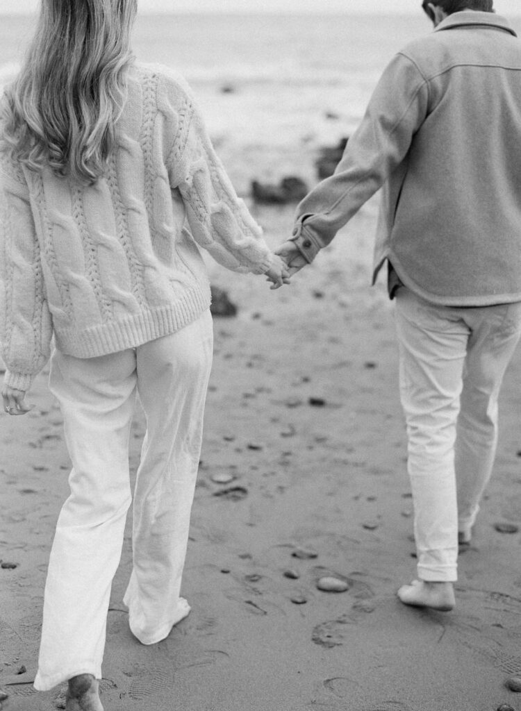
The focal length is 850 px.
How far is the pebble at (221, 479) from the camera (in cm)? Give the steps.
Edges: (210, 479), (234, 479)
Actual size ≈ 11.3 cm
Size in pixels = 234 − 210 = 24 px
Depth = focal length × actual size / size in pixels = 850 × 11.3 / 24 = 400.2 cm
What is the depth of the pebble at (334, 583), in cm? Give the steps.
Edges: (316, 584), (348, 585)
Actual size ≈ 12.2 cm
Size in pixels = √((348 − 316)² + (585 − 584)²) = 32 px
Depth = focal length × actual size / size in pixels = 850 × 12.2 / 32 = 324.1 cm
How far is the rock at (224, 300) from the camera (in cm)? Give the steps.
Edges: (217, 286), (217, 317)
Actual size ≈ 23.6 cm
Size in pixels = 317 − 286 = 31 px
Depth = focal length × actual size / size in pixels = 850 × 23.6 / 31 = 647.1 cm
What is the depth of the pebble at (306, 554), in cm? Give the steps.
Edges: (291, 552), (317, 557)
Actual size ≈ 10.5 cm
Size in pixels = √((317 − 291)² + (557 − 552)²) = 26 px
Depth = focal length × actual size / size in pixels = 850 × 10.5 / 26 = 343.3 cm
